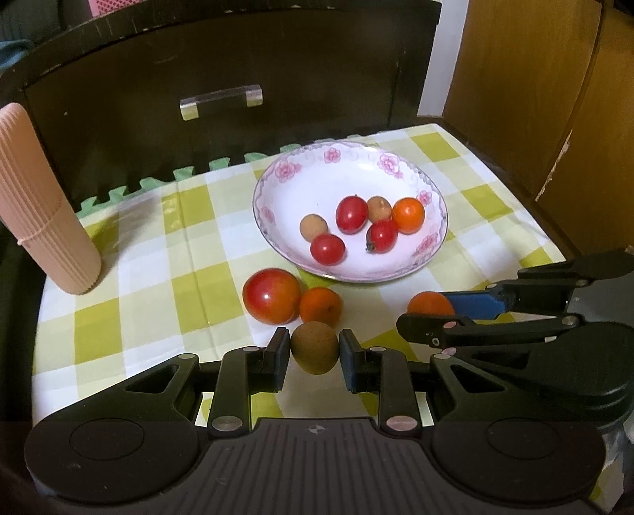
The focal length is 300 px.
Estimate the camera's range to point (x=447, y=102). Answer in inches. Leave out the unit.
32.3
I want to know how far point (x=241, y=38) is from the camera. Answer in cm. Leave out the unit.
23.1
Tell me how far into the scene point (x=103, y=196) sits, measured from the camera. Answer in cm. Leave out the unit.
30.5
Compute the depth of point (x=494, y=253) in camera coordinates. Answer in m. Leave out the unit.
0.280
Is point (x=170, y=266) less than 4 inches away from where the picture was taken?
no
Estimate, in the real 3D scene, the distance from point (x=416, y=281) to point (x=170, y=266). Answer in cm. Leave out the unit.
22.8
